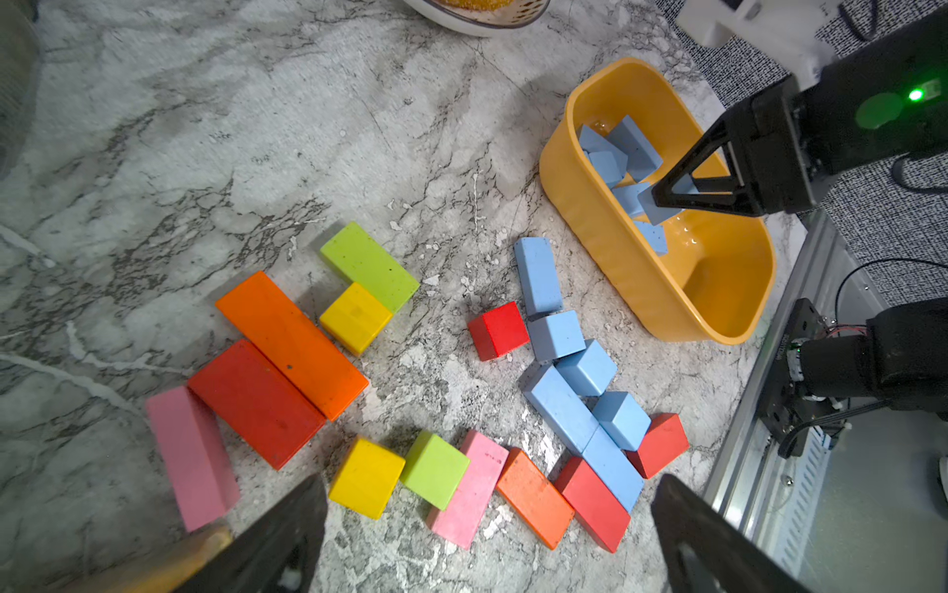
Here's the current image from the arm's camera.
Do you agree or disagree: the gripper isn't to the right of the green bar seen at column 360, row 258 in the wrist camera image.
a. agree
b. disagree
b
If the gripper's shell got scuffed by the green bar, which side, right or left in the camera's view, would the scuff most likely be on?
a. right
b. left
b
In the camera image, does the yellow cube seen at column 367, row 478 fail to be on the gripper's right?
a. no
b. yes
b
